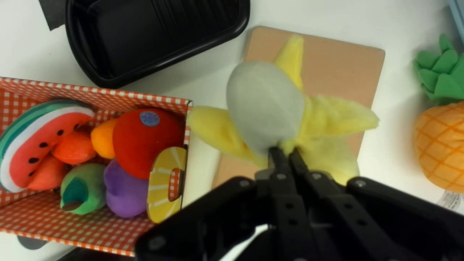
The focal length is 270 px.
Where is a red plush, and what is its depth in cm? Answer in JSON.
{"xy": [149, 128], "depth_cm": 29.0}
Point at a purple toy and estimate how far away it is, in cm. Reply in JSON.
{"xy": [126, 187], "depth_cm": 32.1}
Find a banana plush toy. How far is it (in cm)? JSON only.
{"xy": [274, 117], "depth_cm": 14.6}
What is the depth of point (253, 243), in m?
0.089
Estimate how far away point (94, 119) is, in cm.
39.2
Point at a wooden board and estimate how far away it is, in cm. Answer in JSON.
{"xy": [342, 64], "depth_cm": 34.5}
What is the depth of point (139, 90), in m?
0.390
